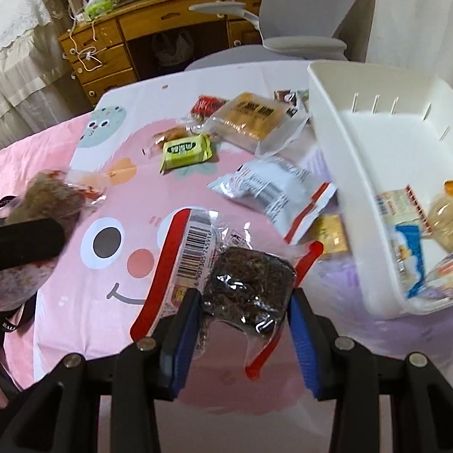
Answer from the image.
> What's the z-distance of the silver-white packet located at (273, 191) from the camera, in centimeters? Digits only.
23.0
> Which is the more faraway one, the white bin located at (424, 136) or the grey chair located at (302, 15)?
grey chair
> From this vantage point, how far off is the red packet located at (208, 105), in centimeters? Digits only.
33.5
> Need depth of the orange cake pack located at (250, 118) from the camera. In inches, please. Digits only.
11.5
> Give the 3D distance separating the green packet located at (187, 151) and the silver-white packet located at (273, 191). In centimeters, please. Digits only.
14.4
